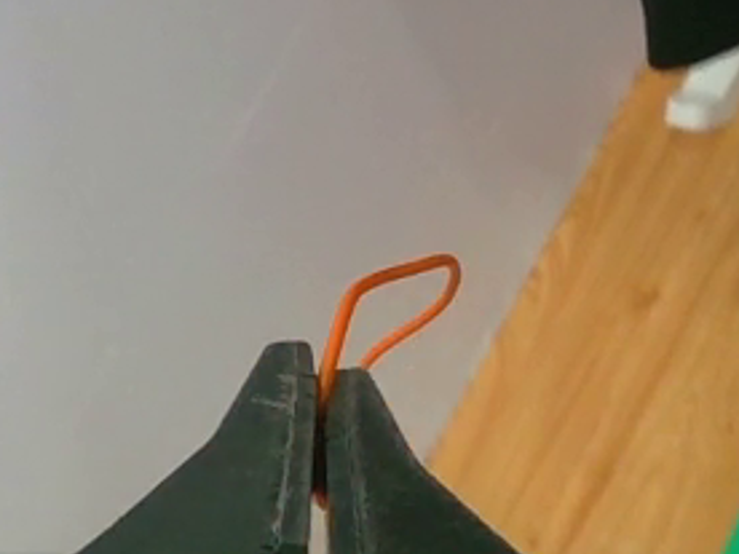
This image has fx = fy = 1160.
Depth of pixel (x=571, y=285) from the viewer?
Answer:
~70.3 cm
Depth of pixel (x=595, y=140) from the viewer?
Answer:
~73.9 cm
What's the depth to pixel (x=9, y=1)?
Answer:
~48.8 cm
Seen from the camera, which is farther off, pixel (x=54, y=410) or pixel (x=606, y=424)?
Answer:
pixel (x=606, y=424)
